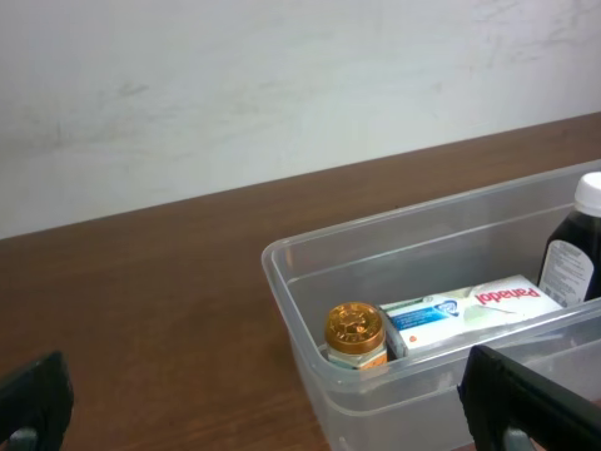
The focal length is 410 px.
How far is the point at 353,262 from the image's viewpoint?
0.310 meters

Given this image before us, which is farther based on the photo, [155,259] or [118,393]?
[155,259]

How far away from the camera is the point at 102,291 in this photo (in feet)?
1.411

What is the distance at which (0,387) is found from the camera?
69mm

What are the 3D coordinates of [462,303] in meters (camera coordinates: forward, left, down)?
(0.309, -0.119, 0.058)

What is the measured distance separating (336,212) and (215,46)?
0.274 meters

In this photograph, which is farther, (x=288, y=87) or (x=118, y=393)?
(x=288, y=87)

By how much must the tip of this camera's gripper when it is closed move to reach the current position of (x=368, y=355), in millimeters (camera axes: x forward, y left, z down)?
(174, -52, 51)

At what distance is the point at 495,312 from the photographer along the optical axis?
0.982 feet

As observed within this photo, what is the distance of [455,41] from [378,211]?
30.9 cm

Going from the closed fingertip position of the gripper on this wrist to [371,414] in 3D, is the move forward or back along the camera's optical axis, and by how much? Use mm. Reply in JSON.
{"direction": "forward", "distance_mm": 112}

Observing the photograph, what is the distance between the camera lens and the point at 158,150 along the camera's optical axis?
0.576 m

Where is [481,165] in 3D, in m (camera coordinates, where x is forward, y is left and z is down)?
(0.609, -0.261, -0.087)

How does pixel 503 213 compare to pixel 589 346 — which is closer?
pixel 589 346

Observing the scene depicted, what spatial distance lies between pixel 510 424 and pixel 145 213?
57.8 centimetres

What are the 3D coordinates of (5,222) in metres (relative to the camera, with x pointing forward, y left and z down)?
(0.559, 0.430, -0.005)

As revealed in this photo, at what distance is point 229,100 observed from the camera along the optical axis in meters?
0.574

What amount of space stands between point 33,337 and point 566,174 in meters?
0.497

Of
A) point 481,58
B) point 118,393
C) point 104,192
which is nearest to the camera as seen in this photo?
point 118,393

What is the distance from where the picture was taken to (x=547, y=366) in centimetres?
23.9

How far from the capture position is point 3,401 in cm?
6.8

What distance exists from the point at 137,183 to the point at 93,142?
0.082m

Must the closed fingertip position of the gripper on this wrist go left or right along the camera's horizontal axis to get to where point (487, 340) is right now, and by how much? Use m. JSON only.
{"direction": "right", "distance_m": 0.100}

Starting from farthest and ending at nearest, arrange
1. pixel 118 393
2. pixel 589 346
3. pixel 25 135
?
pixel 25 135 → pixel 118 393 → pixel 589 346

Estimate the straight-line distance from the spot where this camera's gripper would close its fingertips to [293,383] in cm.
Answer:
22.6

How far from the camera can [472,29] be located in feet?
2.053

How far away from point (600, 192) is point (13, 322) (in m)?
0.523
